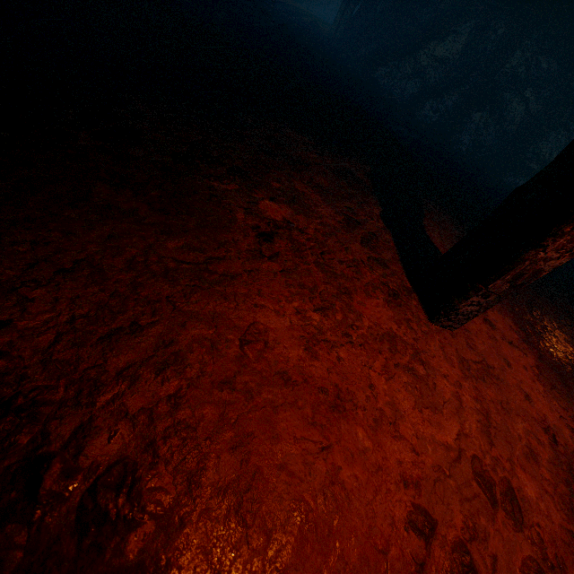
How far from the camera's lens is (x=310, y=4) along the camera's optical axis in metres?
15.7

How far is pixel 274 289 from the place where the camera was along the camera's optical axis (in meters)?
1.70

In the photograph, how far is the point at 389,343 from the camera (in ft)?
6.00

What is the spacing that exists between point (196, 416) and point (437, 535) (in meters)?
1.09

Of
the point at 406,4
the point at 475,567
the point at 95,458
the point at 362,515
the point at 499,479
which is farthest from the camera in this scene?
the point at 406,4

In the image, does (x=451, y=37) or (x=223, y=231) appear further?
(x=451, y=37)

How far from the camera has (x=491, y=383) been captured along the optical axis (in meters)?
2.03

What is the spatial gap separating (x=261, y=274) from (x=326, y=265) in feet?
1.82

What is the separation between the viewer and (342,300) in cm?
192

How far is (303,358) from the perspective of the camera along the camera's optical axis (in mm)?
1424

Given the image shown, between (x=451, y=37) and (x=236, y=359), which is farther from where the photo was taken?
(x=451, y=37)

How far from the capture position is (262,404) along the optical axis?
1.16 m

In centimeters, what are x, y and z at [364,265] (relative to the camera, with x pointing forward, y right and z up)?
(232, 63, 17)

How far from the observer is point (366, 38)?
9.44m

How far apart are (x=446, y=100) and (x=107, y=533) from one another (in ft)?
33.0

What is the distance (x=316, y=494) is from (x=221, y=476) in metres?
0.36

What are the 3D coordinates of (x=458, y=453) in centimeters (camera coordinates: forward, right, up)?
(150, 90, -87)

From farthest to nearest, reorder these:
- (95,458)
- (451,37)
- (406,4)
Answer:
(406,4)
(451,37)
(95,458)

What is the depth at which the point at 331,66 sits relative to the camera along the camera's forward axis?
7547 mm

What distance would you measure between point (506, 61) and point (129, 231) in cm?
987

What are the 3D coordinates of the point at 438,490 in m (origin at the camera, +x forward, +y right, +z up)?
(1.30, 0.68, -0.92)

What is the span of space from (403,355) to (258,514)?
1.24 m

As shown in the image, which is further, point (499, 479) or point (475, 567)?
point (499, 479)
